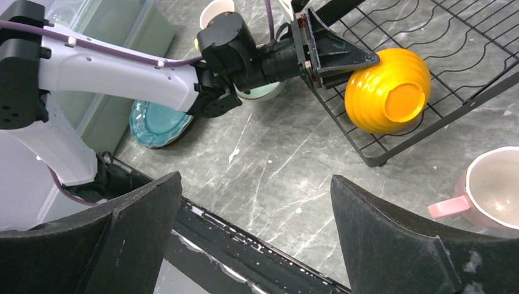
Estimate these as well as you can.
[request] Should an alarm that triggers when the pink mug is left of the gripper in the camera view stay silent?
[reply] Yes
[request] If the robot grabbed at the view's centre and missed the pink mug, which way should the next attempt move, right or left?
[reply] Right
